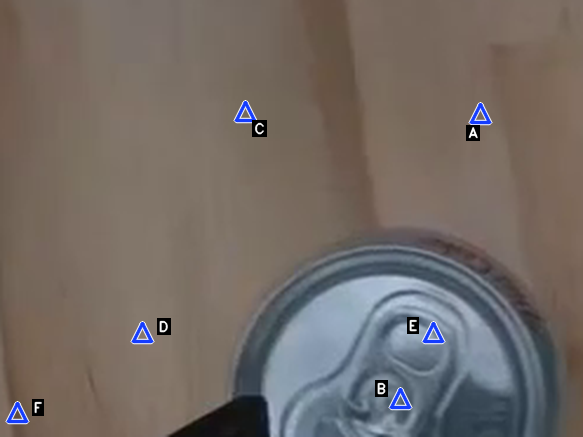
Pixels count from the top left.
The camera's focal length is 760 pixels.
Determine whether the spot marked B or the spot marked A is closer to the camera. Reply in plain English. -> Should be the spot marked B.
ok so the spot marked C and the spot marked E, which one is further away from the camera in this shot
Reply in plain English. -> I'd go with the spot marked C.
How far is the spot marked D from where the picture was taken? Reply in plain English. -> About 26.9 centimetres.
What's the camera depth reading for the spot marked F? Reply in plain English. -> I'd say 27.5 centimetres.
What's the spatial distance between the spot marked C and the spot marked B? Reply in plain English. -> About 16.6 centimetres.
